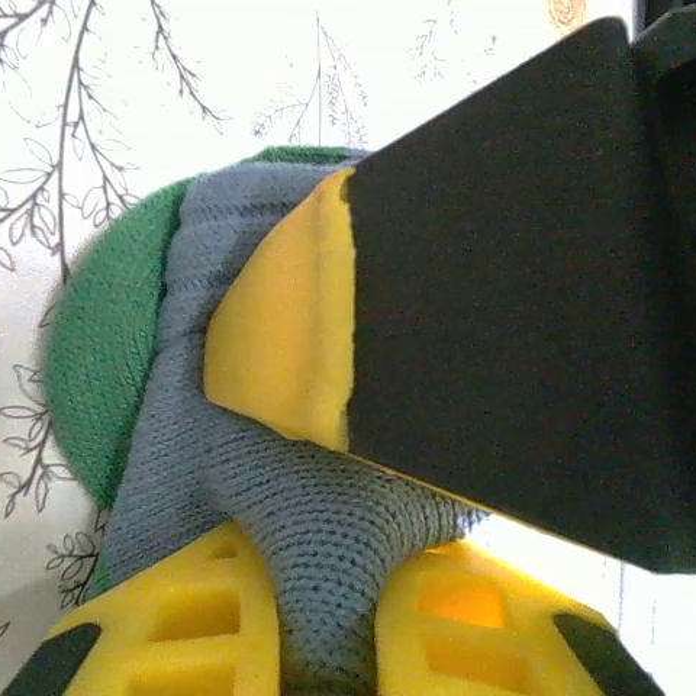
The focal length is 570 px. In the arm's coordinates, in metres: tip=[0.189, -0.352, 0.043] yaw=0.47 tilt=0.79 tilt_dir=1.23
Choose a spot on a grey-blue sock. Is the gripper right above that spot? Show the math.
Grey-blue sock: pixel (266, 479)
Spot straight below the gripper: (238, 520)
Error right in the picture ≈ -0.017 m, ignoring height (the point only appears right of the landing spot because of the viewpoint)
Error up in the picture ≈ 0.015 m
Picture right, in the arm's axes = (cos(yaw), sin(yaw)) = (cos(0.47), sin(0.47)) = (0.892, 0.453)
Picture up, in the arm's axes = (-sin(yaw), cos(yaw)) = (-0.453, 0.892)
Move = error right × picture right + error up × picture up = -0.017 × (0.892, 0.453) + 0.015 × (-0.453, 0.892) = (-0.022, 0.006) m
New position = tip + move = (0.189, -0.352) + (-0.022, 0.006) = (0.167, -0.346) m
Length of the move = √((-0.022)² + 0.006²) = 0.023 m
Lined up (within 0.02 m)? 0.023 ≥ 0.02, so no
